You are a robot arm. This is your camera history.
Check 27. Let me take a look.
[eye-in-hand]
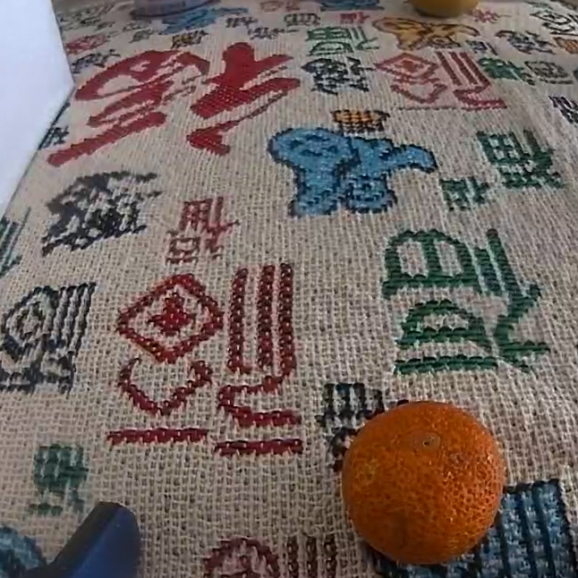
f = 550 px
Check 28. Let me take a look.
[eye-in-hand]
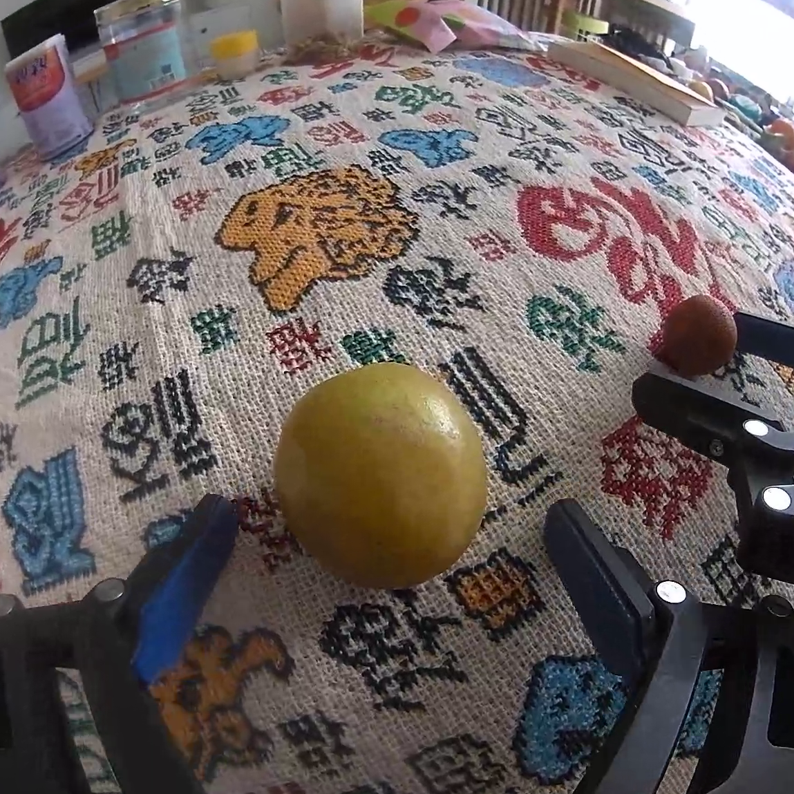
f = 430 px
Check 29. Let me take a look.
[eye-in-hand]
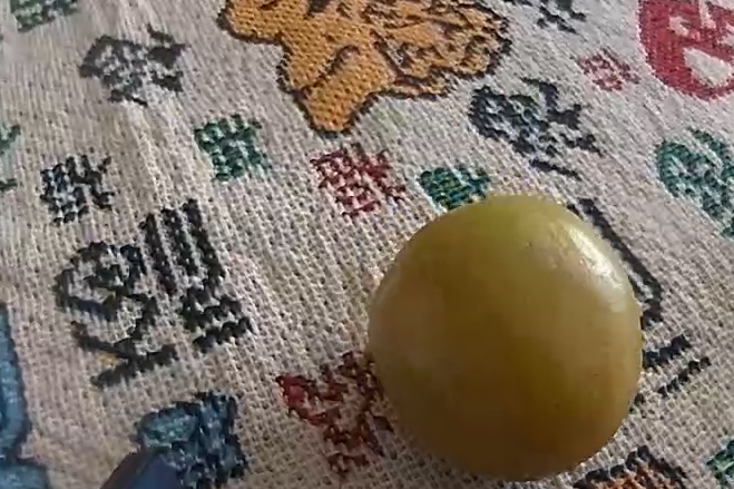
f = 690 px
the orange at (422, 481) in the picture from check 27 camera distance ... 9.8 cm
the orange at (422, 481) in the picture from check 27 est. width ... 3.2 cm
